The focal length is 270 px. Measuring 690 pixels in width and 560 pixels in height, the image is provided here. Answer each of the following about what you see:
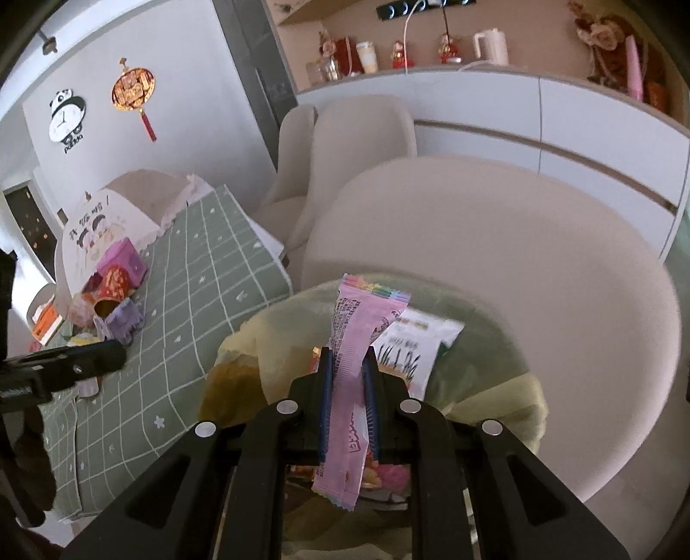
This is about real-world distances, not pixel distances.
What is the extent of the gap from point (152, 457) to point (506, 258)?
36.1cm

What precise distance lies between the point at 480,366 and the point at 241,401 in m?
0.172

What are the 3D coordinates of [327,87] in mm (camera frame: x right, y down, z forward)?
(-80, -922, 960)

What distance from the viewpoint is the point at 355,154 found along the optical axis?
801 millimetres

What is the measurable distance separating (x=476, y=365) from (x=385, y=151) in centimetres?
73.1

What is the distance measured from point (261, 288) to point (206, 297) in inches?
3.46

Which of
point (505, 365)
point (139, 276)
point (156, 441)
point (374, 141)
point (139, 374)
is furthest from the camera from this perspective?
point (374, 141)

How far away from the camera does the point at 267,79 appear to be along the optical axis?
128.8 centimetres

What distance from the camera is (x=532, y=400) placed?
0.377 feet

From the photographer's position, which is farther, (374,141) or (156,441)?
(374,141)

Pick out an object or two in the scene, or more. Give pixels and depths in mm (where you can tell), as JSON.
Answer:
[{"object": "pink box", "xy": [120, 262], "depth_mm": 370}, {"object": "pale yellow bag", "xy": [496, 396], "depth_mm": 143}, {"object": "pink wrapper", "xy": [358, 340], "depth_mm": 118}, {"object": "white packet", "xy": [409, 349], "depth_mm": 188}, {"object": "white cabinet", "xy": [560, 125]}]

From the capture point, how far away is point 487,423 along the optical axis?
2.66 inches

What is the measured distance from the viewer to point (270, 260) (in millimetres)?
335

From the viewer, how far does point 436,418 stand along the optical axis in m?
0.073

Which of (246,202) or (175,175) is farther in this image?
(246,202)

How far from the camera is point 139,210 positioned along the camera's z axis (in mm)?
558

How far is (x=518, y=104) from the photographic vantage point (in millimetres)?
442

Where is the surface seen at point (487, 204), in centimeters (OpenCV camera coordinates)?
(10.0, -6.0, 16.3)
